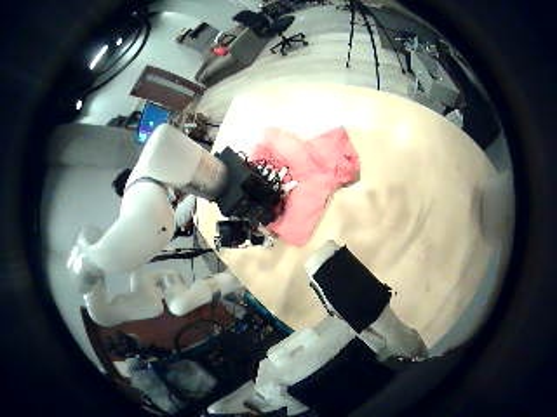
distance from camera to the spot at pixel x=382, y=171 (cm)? 23.3 cm
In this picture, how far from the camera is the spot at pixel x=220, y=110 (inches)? 81.6 in
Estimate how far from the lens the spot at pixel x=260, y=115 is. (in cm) 44.5 cm
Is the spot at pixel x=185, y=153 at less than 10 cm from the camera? no
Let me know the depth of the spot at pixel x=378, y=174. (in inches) 9.4 in
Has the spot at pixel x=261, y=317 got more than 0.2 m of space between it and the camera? yes
